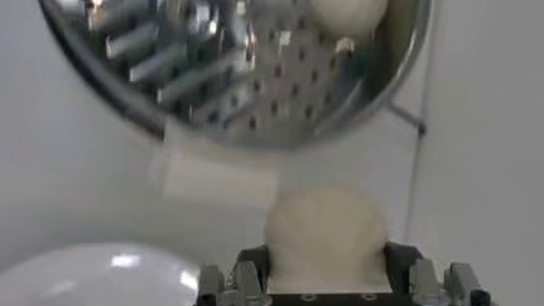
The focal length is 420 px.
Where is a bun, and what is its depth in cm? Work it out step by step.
Location: (326, 226)
Edges: (266, 239), (386, 237)
Size in the image = √((386 − 266)² + (239 − 237)²) = 120 px
Real size ≈ 6.4 cm
Depth = focal length × real size / size in the image = 420 × 6.4 / 120 = 22.4 cm
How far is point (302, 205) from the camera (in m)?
0.225
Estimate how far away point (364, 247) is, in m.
0.216
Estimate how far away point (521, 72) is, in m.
0.484
